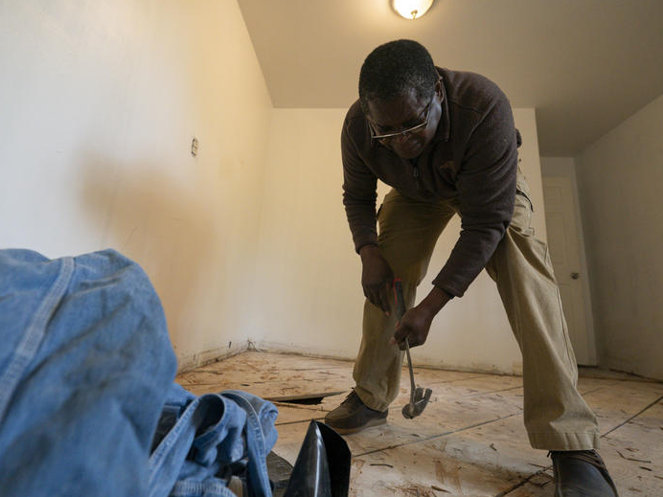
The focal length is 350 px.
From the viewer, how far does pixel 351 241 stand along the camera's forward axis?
3103 mm

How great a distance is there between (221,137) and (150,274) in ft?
3.55

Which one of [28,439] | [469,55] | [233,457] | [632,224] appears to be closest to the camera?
[28,439]

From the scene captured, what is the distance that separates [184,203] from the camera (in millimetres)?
1734

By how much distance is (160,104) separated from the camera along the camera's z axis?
4.72 ft

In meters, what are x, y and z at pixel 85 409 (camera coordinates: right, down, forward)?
(-0.21, 0.14, 0.29)

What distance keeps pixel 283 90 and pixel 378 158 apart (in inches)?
93.9

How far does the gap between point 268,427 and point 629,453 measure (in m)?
1.23

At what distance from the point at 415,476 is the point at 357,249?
0.73 m

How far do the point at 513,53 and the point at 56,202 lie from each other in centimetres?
317

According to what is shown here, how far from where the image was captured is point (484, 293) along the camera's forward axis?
121 inches

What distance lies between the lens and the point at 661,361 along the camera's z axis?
316 centimetres

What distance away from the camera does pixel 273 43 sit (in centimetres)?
269

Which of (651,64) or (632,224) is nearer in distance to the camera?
(651,64)

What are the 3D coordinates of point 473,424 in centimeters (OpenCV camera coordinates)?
(52, 65, 135)

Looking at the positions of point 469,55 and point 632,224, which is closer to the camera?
point 469,55

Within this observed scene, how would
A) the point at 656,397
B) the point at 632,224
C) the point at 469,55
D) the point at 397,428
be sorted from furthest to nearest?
the point at 632,224 → the point at 469,55 → the point at 656,397 → the point at 397,428

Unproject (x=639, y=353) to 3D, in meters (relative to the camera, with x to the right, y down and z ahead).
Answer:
(2.79, 0.95, 3.38)

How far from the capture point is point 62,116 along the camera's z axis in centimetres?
97

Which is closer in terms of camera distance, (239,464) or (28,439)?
(28,439)

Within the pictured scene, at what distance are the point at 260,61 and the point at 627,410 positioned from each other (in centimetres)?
333

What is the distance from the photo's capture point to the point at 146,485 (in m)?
0.30

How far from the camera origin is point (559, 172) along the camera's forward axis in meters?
4.21
